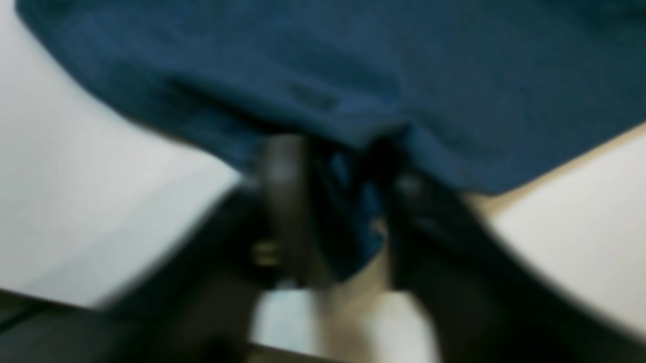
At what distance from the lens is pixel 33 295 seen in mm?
113

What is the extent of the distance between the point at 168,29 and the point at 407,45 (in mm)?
62

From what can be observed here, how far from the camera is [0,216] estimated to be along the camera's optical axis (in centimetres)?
11.1

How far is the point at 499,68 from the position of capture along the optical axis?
3.64 inches

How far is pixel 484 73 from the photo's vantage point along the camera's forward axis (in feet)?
0.304

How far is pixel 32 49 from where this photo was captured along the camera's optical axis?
104 millimetres

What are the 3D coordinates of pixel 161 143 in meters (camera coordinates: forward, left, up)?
(0.104, 0.045, 0.011)

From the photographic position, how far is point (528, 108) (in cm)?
9.2

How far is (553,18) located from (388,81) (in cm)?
4.6

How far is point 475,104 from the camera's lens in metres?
0.093

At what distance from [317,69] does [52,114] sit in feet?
0.250

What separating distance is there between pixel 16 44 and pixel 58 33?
0.058 ft

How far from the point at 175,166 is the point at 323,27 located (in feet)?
0.184

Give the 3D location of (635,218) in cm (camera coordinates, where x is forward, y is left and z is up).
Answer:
(10.2, -9.4, -1.1)

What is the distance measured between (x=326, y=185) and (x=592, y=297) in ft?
0.297

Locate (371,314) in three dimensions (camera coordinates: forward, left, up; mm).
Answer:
(106, -15, -39)

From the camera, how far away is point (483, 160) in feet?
0.306

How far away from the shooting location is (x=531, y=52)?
92mm
